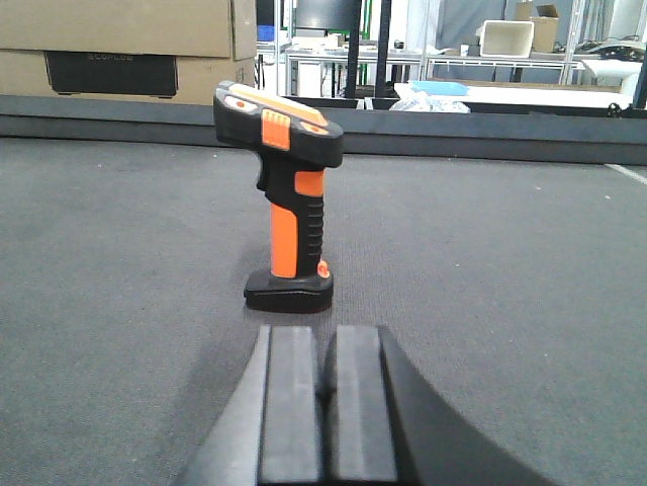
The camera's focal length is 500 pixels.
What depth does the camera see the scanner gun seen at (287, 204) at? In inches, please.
Close to 16.0 in.

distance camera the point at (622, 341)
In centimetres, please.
About 40.4 cm from the camera.

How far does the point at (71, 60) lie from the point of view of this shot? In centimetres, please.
Maybe 94.9 cm.

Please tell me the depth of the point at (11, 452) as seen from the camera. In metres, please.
Maybe 0.285 m.

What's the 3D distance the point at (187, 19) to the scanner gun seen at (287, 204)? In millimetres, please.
I'd say 658 mm.

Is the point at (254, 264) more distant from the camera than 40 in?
no

